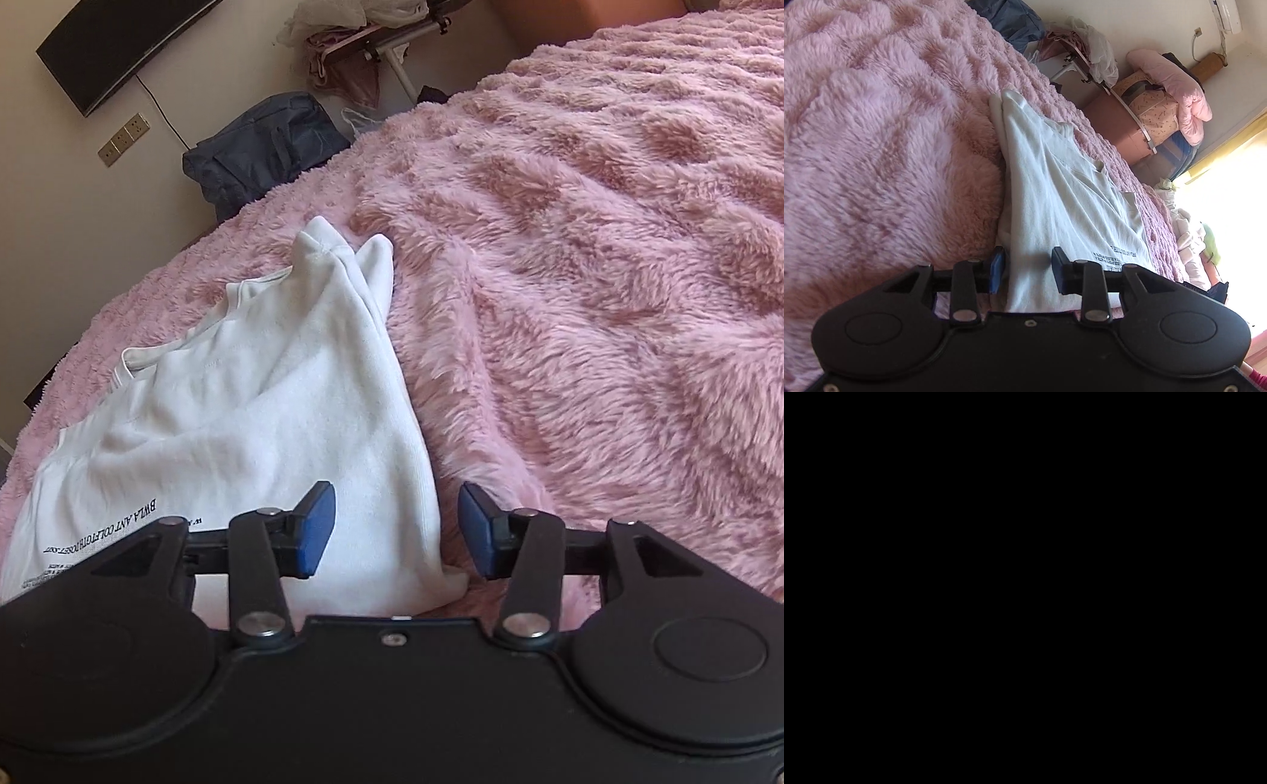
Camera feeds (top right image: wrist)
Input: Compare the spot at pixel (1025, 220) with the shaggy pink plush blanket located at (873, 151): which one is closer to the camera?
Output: shaggy pink plush blanket located at (873, 151)
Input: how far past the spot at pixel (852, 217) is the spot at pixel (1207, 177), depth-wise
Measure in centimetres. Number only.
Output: 137.2
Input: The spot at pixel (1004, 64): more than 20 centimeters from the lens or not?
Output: yes
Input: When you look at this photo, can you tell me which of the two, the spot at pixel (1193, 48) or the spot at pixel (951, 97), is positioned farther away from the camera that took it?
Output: spot at pixel (1193, 48)
